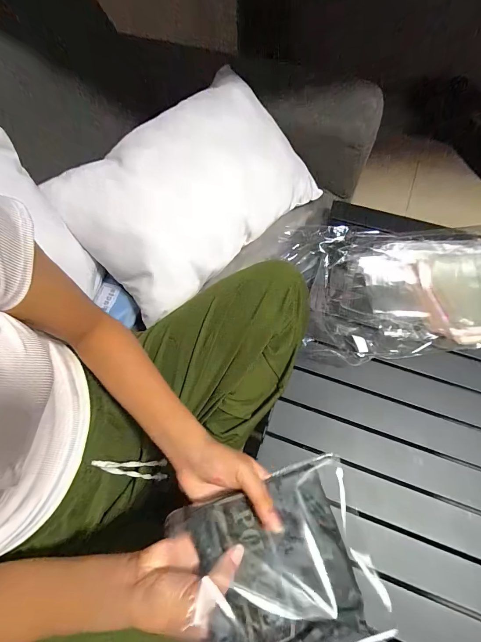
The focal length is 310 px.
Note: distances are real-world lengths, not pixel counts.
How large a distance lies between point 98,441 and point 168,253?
28.8 cm

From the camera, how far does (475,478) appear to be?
44.4cm

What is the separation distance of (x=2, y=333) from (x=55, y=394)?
0.454 ft

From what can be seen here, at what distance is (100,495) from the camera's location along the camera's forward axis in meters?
0.379

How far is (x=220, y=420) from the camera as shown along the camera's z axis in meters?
0.471

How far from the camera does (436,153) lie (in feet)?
4.773

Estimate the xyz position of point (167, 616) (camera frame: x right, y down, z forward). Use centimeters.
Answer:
(-5.6, 22.5, 23.3)

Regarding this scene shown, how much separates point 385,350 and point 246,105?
0.516 meters

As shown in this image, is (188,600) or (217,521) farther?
(217,521)

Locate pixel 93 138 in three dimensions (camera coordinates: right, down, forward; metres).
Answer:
(-0.315, -0.393, 0.655)

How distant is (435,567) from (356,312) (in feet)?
1.209

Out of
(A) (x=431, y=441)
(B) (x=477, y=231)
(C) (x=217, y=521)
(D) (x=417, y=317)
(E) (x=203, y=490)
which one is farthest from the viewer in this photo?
(B) (x=477, y=231)

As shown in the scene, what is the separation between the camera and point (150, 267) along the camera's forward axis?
1.583ft

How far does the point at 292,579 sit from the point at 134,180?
541mm

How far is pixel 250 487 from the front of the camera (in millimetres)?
277

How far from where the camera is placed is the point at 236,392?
0.462 meters

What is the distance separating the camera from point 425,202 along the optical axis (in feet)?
5.432

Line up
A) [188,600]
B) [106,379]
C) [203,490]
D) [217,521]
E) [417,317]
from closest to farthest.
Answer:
[188,600], [217,521], [203,490], [106,379], [417,317]

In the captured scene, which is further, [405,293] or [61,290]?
[405,293]

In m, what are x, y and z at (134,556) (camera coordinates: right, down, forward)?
(-0.096, 0.214, 0.277)

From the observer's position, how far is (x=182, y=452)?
0.310 metres

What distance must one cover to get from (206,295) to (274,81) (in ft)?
1.334

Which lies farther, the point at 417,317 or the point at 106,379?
the point at 417,317
